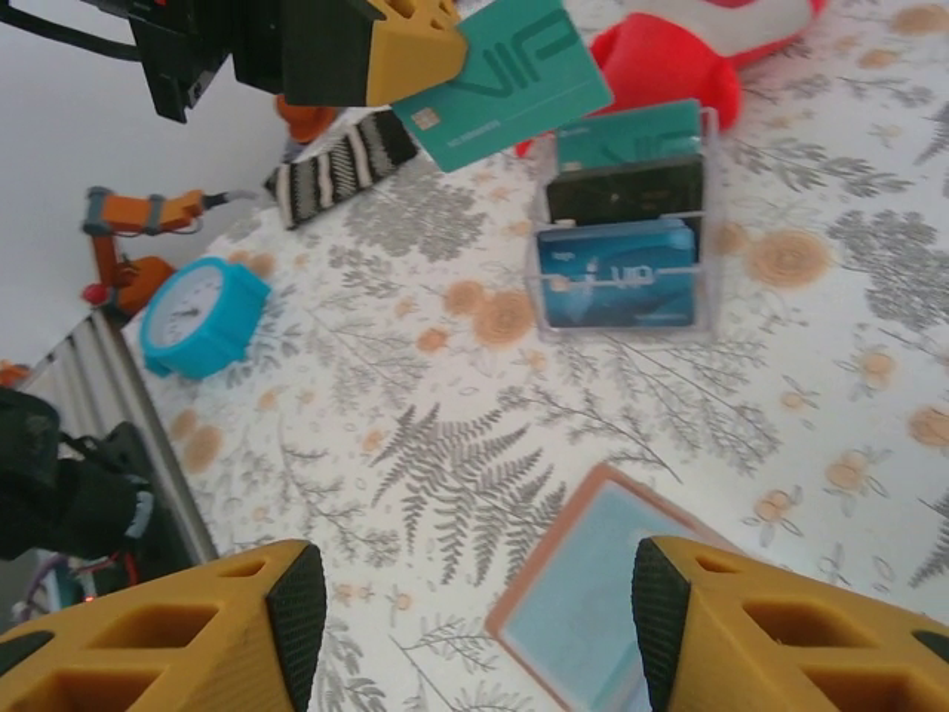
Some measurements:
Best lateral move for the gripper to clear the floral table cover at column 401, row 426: right.
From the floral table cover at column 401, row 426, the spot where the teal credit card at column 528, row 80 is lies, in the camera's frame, 7.0 centimetres right, 15.4 centimetres up and 16.6 centimetres back.
